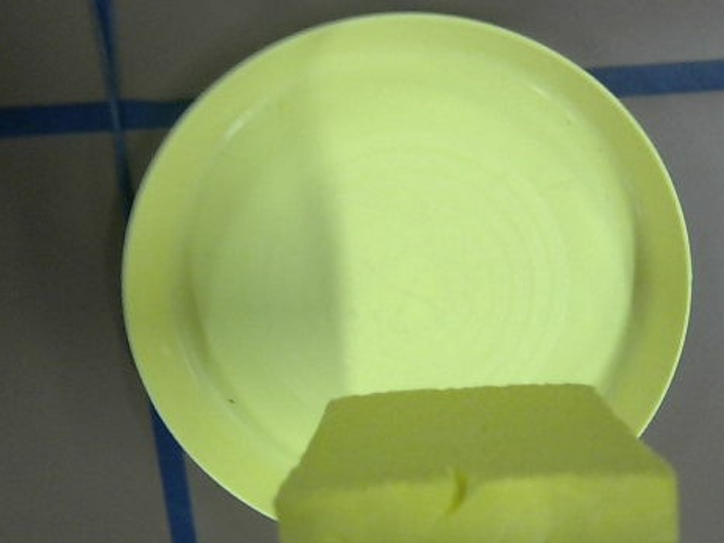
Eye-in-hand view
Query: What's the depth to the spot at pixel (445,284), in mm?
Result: 259
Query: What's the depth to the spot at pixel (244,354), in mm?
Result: 270
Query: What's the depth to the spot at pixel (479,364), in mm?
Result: 266
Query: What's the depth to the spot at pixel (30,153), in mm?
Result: 260
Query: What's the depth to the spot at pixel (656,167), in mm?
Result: 236
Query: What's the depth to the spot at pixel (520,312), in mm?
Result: 259
